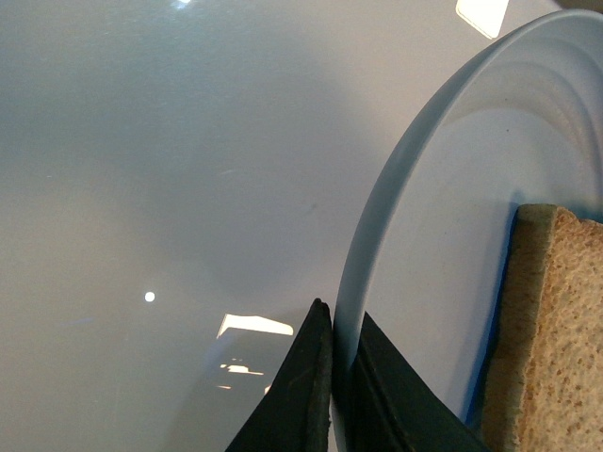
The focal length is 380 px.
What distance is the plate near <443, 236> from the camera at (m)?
0.127
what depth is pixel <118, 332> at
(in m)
0.265
